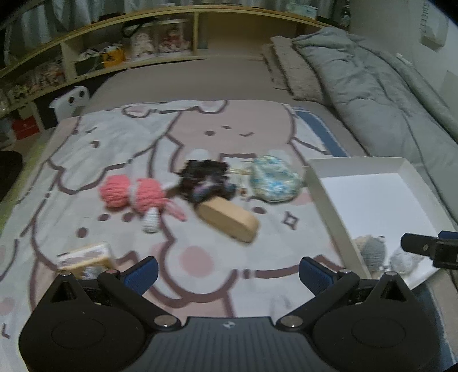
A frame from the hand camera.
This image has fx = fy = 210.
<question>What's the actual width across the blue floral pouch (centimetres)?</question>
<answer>9.4 cm</answer>
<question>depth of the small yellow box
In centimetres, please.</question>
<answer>20.6 cm</answer>
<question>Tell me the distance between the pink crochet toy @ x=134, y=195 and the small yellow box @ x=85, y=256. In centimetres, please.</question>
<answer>11.6 cm</answer>
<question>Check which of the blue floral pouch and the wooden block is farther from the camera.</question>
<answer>the blue floral pouch</answer>
